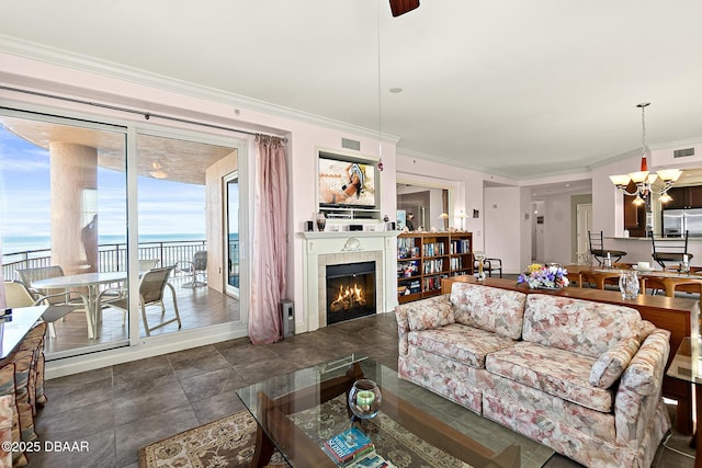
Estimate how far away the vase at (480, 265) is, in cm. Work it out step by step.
Edges: (479, 253), (481, 281)
Physical span ≈ 29.5 cm
Span in pixels = √((481 - 479)² + (281 - 253)²) = 28 px
Focal length ≈ 320 px
Depth = focal length × physical span / span in pixels = 320 × 29.5 / 28 = 337.1 cm
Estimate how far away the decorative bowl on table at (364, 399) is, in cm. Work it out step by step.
Edges: (364, 378), (364, 419)
Physical span ≈ 21.1 cm
Span in pixels = 419 - 378 = 41 px
Depth = focal length × physical span / span in pixels = 320 × 21.1 / 41 = 164.7 cm
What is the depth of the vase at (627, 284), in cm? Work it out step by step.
Edges: (629, 270), (629, 299)
Physical span ≈ 22.8 cm
Span in pixels = 299 - 270 = 29 px
Depth = focal length × physical span / span in pixels = 320 × 22.8 / 29 = 251.6 cm
